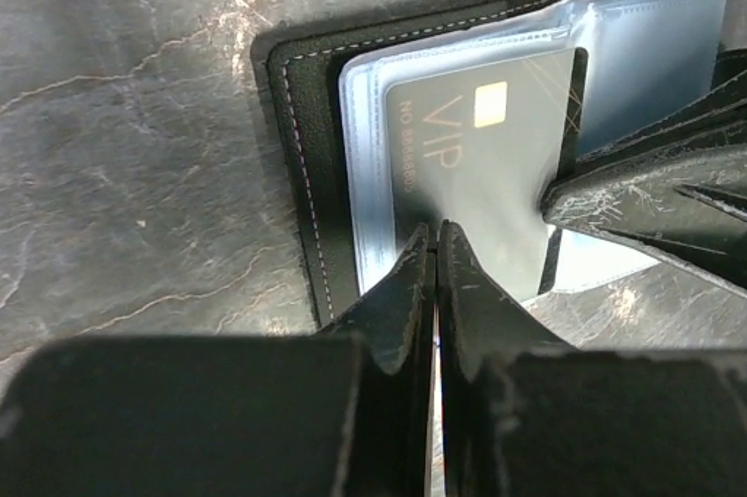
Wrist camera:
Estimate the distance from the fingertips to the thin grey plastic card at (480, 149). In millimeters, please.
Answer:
About 26 mm.
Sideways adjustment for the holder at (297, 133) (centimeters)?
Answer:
Estimate: 3.0 cm to the left.
